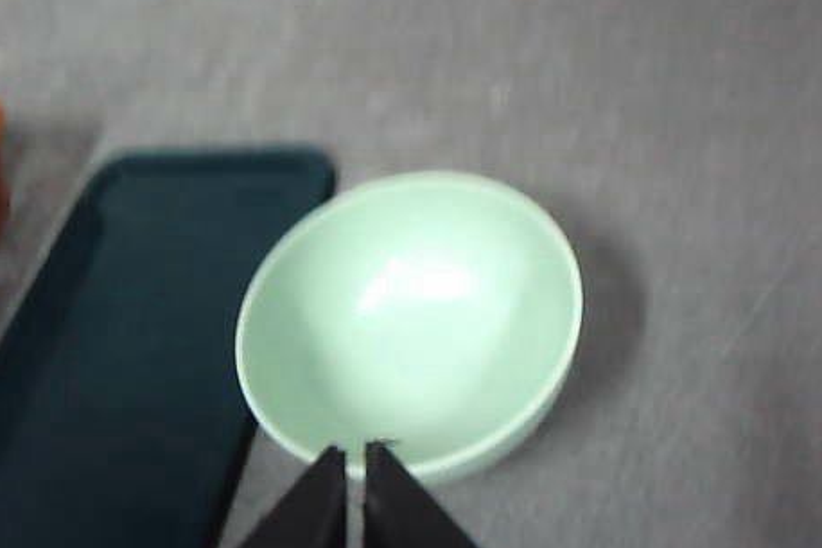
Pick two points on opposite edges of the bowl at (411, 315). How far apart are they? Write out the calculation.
True size ≈ 13.8 cm
Opposite edges: (238, 316), (577, 333)
Apparent size = √((577 - 238)² + (333 - 316)²) = 339 px
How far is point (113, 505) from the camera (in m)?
0.363
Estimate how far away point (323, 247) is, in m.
0.368
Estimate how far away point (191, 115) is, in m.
0.514
